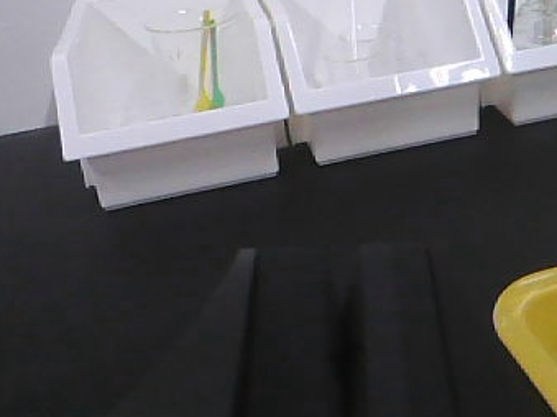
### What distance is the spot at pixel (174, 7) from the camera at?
73.3cm.

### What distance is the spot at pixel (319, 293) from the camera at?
10.4cm.

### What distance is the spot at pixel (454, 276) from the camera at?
46.3cm.

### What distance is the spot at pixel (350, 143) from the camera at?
60.2cm.

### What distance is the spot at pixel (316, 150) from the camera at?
60.2cm.

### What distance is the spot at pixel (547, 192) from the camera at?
52.4cm.

